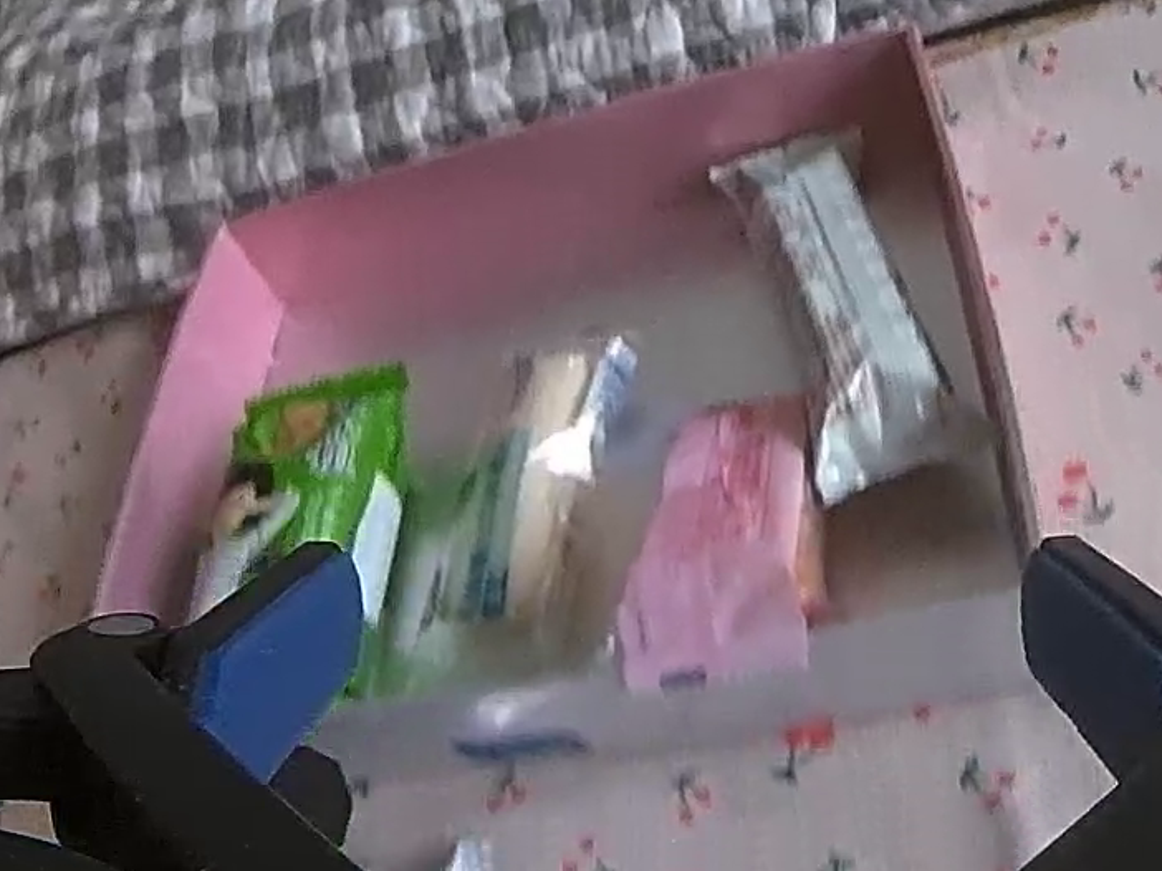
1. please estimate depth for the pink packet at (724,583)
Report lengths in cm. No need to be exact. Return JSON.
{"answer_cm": 25}
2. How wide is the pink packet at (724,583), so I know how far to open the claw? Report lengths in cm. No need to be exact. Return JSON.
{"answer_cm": 4}
